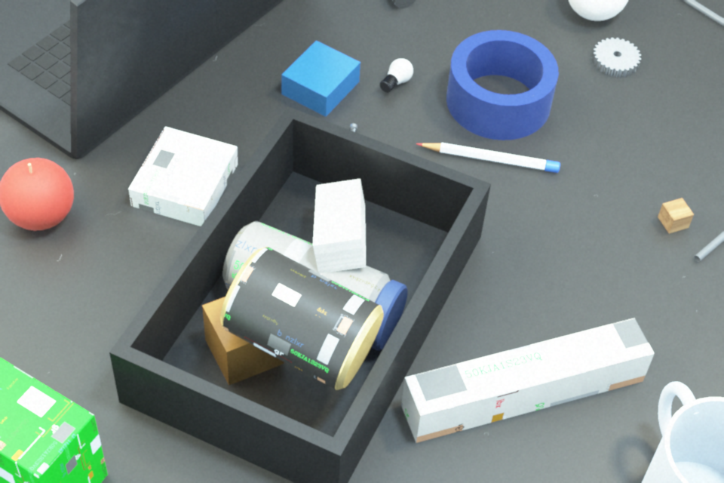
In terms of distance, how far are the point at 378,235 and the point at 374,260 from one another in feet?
0.10

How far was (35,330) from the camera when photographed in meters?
1.10

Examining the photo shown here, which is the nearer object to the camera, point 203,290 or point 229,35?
point 203,290

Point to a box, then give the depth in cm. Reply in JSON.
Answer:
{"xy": [525, 379], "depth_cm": 103.8}

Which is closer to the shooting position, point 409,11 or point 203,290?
point 203,290

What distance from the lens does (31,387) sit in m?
0.96

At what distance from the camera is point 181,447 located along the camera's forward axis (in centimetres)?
103.6

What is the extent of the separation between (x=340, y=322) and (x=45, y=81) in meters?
0.47

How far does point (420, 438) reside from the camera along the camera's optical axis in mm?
1045

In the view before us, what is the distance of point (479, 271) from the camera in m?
1.16

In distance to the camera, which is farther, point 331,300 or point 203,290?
point 203,290

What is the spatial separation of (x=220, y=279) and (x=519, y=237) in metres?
0.28

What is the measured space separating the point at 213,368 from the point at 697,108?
0.57 m

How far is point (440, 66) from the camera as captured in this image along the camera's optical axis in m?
1.32

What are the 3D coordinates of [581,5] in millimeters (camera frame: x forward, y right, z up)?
(1342, 229, 246)

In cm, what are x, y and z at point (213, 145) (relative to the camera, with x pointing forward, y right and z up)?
(120.5, -13.9, 9.0)

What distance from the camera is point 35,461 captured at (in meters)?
0.92

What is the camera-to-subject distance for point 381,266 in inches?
45.48
